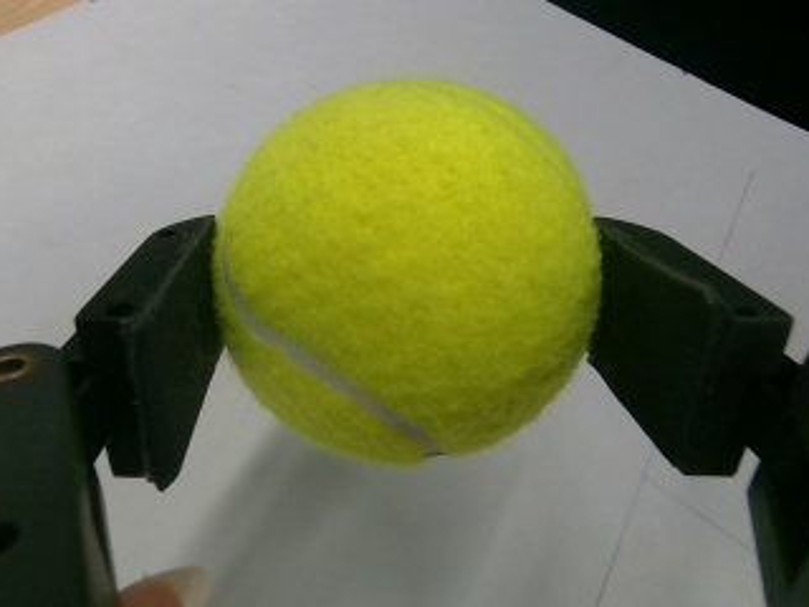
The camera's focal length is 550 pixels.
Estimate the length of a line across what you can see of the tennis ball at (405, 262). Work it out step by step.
Real size: about 5.3 cm
Opposite edges: (370, 85), (444, 454)
Size in the image = sqrt((444 - 370)^2 + (454 - 85)^2) = 376 px
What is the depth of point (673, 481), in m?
0.173
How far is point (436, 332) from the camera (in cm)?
6.6
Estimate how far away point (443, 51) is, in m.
0.283
